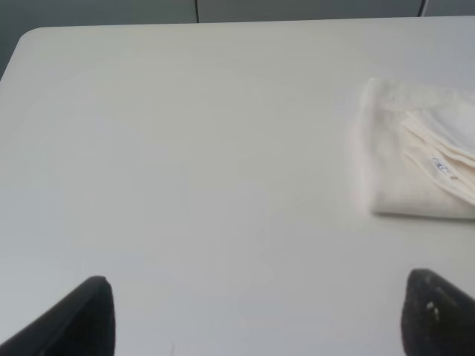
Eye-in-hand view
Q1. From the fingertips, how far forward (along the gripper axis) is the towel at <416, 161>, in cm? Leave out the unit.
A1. 33.8

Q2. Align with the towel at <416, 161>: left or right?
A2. right

